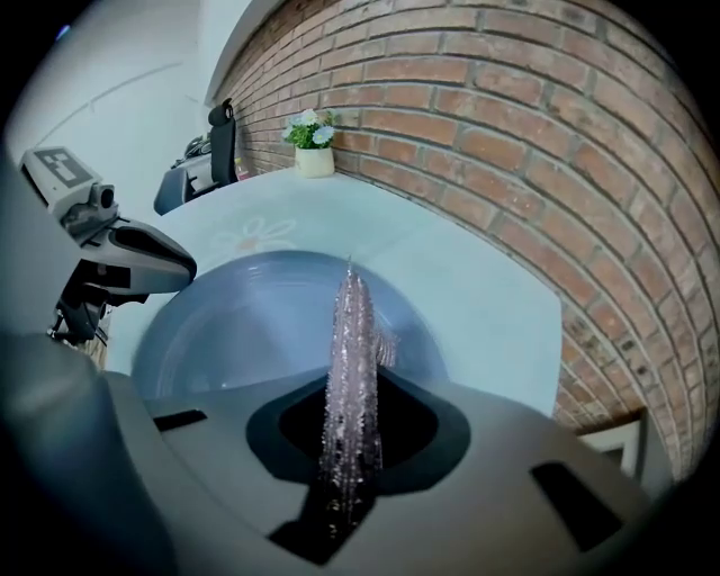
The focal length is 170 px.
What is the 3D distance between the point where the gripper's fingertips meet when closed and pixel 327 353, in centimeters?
3.4

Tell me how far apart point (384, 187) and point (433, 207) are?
0.455 feet

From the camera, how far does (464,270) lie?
0.214 meters

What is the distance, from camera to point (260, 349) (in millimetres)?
127

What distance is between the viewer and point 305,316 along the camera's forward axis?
5.96 inches

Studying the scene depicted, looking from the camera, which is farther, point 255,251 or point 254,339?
point 255,251

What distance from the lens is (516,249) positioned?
24.6cm

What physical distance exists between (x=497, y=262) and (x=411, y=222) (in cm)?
16.3

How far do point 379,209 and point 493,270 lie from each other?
8.72 inches

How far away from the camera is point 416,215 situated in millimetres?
307

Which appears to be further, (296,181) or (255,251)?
(296,181)

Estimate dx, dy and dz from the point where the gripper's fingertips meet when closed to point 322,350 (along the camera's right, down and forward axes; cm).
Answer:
(-2.7, 0.2, 2.7)

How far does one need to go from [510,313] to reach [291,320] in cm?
24.9

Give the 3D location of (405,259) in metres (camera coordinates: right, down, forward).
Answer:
(0.055, -0.031, 0.217)

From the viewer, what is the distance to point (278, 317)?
0.483ft

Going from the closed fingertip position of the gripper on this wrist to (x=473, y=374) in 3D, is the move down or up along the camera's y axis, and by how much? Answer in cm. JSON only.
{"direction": "down", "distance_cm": 2.8}

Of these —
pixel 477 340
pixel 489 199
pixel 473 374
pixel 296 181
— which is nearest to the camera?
pixel 473 374

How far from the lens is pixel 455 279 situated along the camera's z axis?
0.659ft

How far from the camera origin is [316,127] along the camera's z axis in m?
0.315

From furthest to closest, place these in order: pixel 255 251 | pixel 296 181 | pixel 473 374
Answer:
pixel 296 181
pixel 255 251
pixel 473 374

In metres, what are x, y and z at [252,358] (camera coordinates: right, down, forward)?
(-0.092, 0.063, 0.121)

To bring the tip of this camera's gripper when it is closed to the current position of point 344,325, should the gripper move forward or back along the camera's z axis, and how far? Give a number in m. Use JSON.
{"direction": "back", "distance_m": 0.022}

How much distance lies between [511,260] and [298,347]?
354mm

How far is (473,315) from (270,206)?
1.234ft

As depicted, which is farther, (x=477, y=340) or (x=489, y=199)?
(x=489, y=199)

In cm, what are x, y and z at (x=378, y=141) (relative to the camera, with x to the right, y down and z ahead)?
(3.6, -32.8, 32.6)

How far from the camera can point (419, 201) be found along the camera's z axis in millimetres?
348
